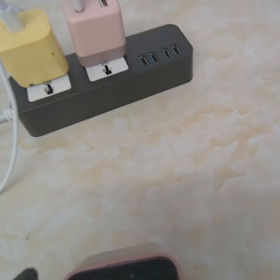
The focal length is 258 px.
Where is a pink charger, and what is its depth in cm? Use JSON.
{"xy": [94, 30], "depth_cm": 18.6}
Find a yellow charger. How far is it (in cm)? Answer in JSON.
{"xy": [27, 48], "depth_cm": 16.7}
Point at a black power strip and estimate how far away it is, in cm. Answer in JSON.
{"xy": [124, 80], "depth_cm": 20.9}
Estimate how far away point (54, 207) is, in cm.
18.3
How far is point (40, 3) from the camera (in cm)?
32.3
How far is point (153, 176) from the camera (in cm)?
19.4
